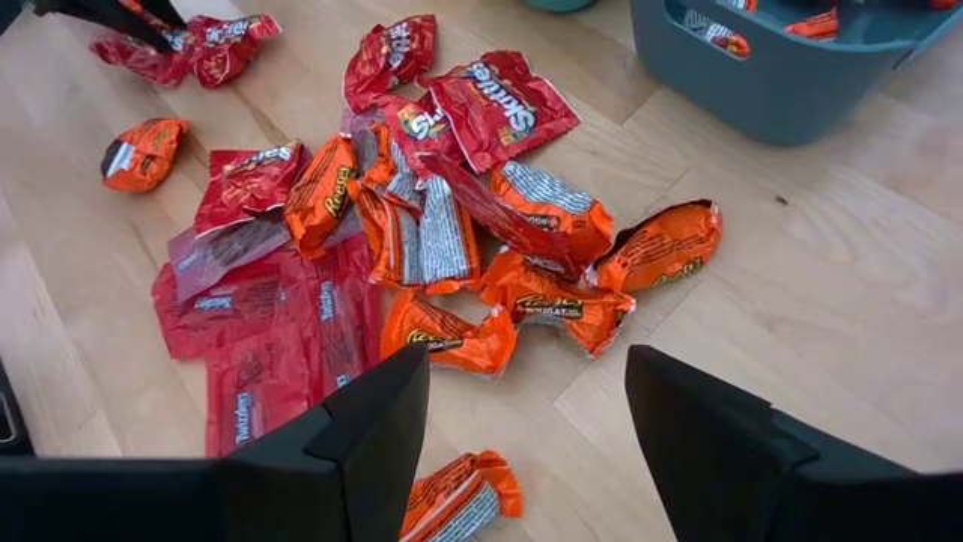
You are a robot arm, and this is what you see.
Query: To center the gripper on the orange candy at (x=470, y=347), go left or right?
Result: Left.
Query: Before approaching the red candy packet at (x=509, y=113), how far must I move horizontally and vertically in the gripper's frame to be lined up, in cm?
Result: Right 0.4cm / up 4.3cm.
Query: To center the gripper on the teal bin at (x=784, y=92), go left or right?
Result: Right.
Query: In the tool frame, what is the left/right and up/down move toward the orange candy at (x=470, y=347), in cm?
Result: Left 1.7cm / down 5.2cm.
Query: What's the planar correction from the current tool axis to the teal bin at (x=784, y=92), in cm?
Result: Right 12.1cm / up 5.5cm.
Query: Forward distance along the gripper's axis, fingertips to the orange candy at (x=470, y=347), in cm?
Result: 9.7cm.
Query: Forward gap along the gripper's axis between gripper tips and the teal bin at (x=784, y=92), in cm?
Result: 13.0cm.
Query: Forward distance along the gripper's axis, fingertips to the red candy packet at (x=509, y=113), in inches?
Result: 7.8in.
